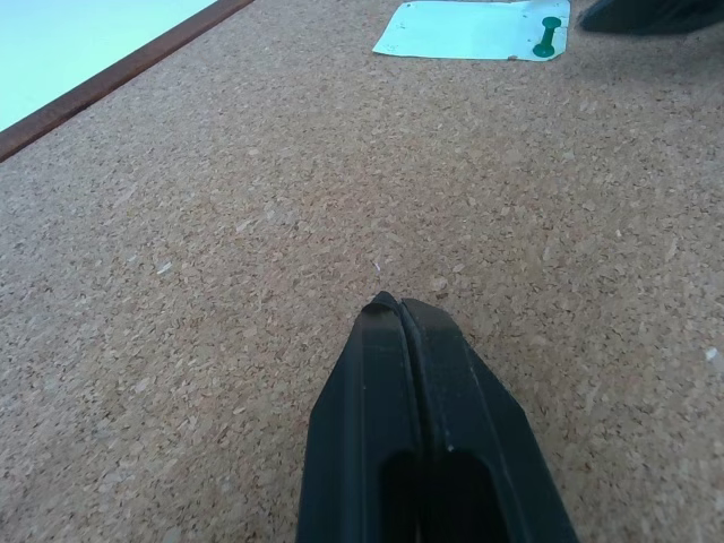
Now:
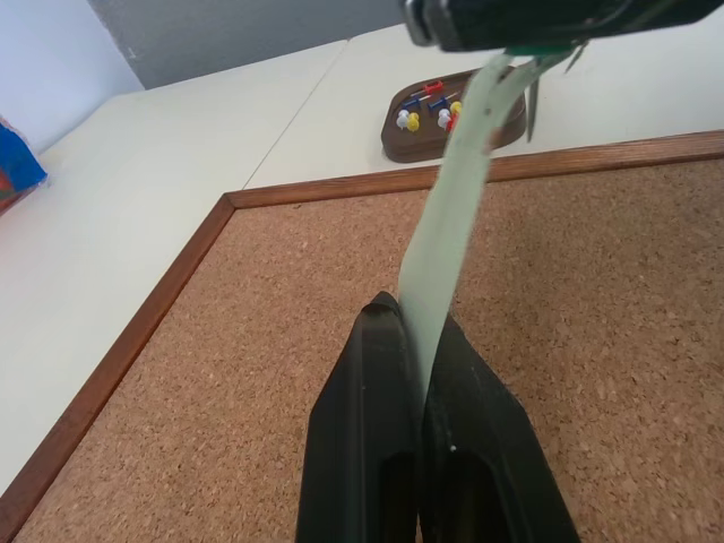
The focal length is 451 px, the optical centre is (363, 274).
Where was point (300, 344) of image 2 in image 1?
[348, 42]
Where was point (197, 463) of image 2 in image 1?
[237, 91]
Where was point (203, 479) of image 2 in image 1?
[239, 99]
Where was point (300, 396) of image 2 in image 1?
[334, 69]
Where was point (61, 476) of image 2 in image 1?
[129, 82]
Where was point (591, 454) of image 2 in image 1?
[549, 137]
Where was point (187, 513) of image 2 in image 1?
[220, 114]
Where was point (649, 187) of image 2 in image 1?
out of view
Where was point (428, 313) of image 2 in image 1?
moved
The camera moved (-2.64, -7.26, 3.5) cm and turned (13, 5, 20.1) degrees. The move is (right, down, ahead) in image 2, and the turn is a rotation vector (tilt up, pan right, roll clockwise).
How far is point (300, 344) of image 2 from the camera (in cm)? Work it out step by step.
Same point in image 1: (348, 42)
Lens distortion: small
Corrected for the turn = (348, 42) rotated by (-13, -5, -20.1) degrees = (255, 180)
Parallax in y = 180 - 344 = -164 px
Pixels from centre = 180 - 274 = -94 px
Depth = (focal length * move down - pixels from centre * move ahead) / parallax = (451 * (-7.26) - (-94) * 3.5) / (-164) = (-3274.26 - (-329)) / (-164) = -2945.26 / (-164) = 18.0 cm
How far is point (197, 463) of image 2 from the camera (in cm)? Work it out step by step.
Same point in image 1: (237, 91)
Lens distortion: small
Corrected for the turn = (237, 91) rotated by (-13, -5, -20.1) degrees = (164, 255)
Parallax in y = 255 - 463 = -208 px
Pixels from centre = 255 - 274 = -19 px
Depth = (focal length * move down - pixels from centre * move ahead) / parallax = (451 * (-7.26) - (-19) * 3.5) / (-208) = (-3274.26 - (-66.5)) / (-208) = -3207.76 / (-208) = 15.4 cm
